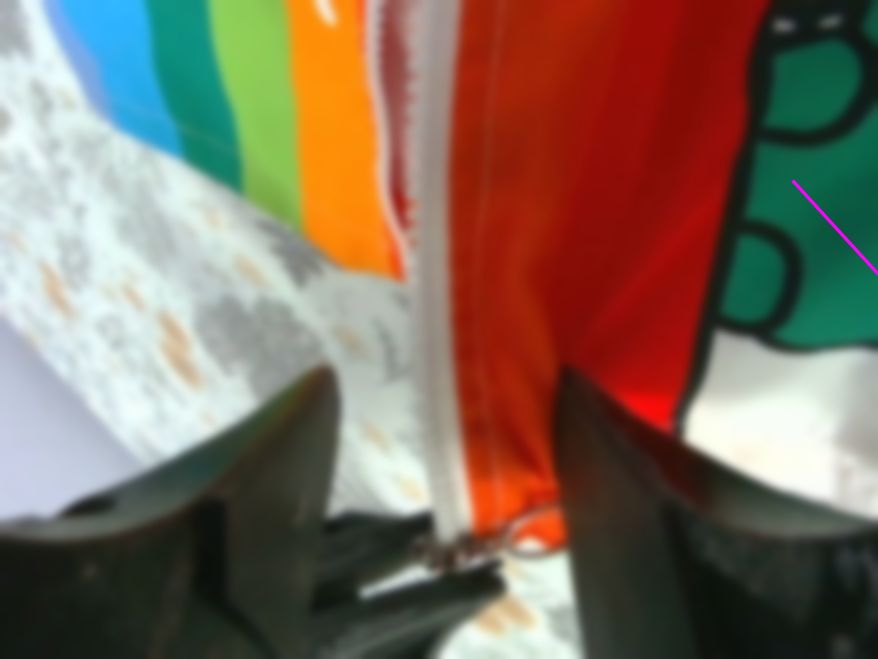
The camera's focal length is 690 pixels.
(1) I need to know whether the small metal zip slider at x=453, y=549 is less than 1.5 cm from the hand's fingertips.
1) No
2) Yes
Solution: 1
